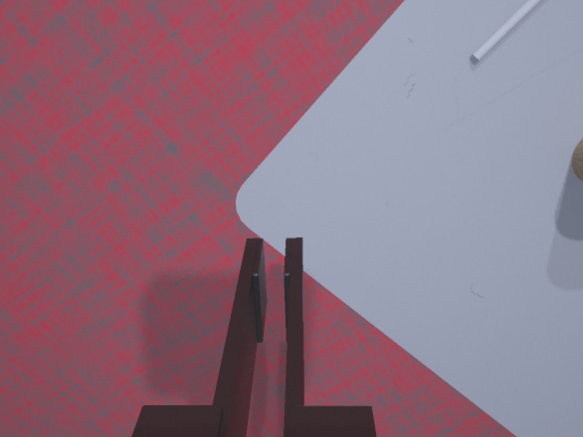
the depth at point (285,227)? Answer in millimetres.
About 194 millimetres.
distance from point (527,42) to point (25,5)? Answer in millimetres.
About 170 millimetres.
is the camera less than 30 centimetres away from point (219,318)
Yes.
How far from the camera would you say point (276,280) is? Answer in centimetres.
About 20.5 centimetres.
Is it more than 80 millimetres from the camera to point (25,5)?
Yes.
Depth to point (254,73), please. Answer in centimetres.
About 17.0 centimetres.
